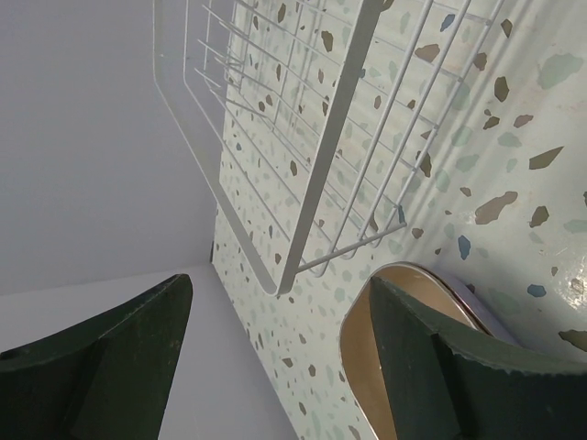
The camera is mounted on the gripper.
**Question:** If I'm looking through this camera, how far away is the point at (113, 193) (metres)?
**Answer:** about 0.613 m

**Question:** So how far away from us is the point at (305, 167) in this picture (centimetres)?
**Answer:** about 39.4 cm

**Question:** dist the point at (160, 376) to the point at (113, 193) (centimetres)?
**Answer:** about 57.9 cm

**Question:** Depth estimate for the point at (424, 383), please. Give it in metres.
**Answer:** about 0.087 m

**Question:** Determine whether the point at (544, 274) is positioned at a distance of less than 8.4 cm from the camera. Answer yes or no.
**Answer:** no

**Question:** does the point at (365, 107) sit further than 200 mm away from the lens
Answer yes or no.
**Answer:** yes

